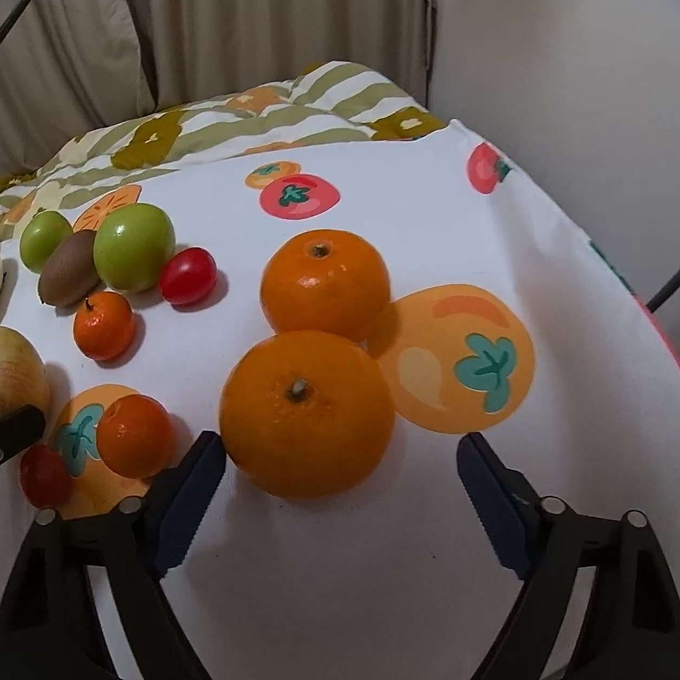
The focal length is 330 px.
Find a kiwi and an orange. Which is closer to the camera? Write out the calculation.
Kiwi: at (69, 274), depth ≈ 16.3 cm
Orange: at (306, 415), depth ≈ 9.3 cm
Compare the depths: 9.3 < 16.3
Answer: orange
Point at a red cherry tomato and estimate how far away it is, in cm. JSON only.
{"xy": [189, 276], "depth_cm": 16.2}
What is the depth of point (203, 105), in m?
0.85
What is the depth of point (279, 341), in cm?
10.9
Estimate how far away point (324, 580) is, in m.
0.11
